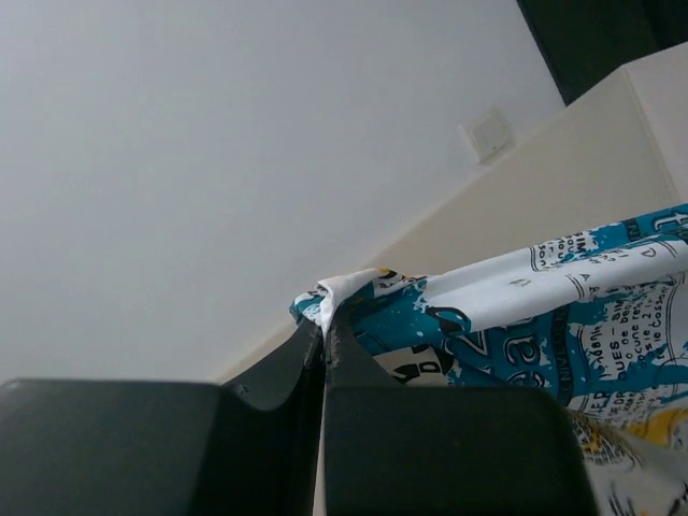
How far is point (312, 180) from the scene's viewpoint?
0.83 metres

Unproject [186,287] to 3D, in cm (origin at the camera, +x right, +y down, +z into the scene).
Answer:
(-28.6, 4.6, 76.5)

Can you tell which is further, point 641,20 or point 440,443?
point 641,20

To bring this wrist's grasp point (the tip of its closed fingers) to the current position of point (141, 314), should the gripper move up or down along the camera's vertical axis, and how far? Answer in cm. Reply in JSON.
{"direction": "down", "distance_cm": 7.6}

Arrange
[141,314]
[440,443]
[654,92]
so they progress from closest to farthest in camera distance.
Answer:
[440,443]
[141,314]
[654,92]

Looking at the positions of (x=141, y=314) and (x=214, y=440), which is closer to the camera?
(x=214, y=440)

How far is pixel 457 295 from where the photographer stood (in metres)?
0.15

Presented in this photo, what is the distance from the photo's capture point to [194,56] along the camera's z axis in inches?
29.69

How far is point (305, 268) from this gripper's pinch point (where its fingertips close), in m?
0.69

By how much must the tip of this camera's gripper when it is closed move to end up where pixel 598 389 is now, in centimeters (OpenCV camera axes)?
(10.6, 3.4, 1.6)

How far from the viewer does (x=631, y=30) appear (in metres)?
1.10

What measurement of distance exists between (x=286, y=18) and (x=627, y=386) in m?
0.85

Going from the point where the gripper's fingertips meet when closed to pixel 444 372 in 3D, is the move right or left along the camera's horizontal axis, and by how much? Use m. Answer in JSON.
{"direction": "right", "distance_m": 0.042}

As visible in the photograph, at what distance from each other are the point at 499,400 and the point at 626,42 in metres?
1.42

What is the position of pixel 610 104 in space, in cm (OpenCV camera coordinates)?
(56.0, -33.1, 88.0)

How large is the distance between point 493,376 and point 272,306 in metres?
0.69

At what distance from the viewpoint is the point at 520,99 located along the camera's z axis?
3.238 ft

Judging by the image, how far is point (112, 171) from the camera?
72.1cm

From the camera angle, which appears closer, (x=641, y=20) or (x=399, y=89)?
(x=399, y=89)

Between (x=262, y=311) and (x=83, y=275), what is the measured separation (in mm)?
313

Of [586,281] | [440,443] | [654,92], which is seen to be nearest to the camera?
[440,443]

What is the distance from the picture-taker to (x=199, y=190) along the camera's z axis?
2.516ft

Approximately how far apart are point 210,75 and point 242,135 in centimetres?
11.9

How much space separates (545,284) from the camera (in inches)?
5.77

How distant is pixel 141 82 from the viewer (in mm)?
729

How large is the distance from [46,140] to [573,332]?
81.5 centimetres

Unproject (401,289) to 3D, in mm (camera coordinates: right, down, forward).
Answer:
(21, 10, 157)
